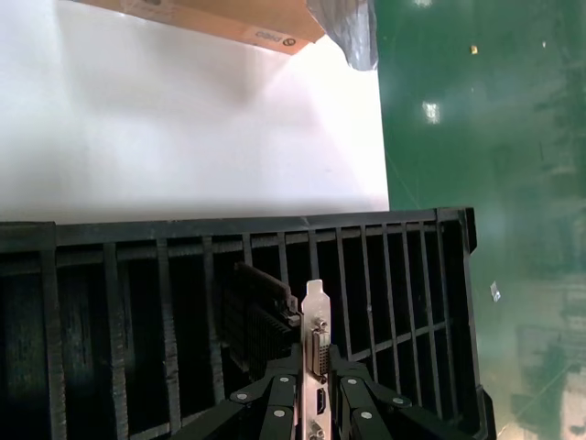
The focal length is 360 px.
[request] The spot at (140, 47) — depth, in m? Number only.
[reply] 0.415
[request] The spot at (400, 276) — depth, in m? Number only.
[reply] 0.472
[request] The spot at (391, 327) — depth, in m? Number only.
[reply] 0.446
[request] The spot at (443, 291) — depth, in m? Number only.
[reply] 0.517
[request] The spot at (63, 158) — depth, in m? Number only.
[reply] 0.362
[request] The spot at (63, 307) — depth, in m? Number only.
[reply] 0.346
